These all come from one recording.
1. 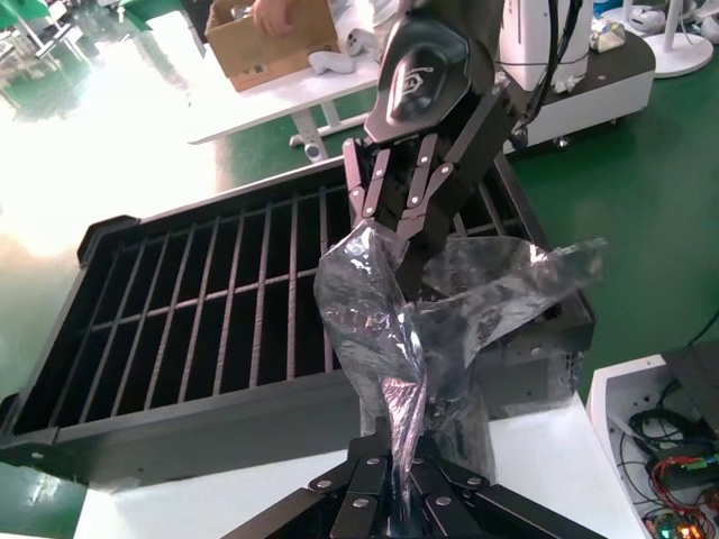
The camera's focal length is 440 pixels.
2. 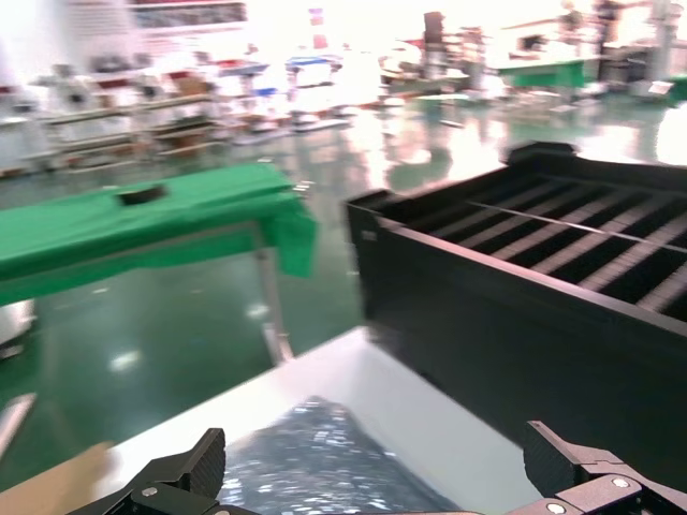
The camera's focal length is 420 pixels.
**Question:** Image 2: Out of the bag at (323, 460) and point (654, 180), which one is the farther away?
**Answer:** My answer is point (654, 180).

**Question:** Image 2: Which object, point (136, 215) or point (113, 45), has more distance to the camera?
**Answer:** Point (113, 45) is further.

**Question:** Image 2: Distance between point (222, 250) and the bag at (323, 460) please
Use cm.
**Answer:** Estimated: 131.4cm.

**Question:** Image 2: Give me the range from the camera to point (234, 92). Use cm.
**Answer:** Around 606.7cm.

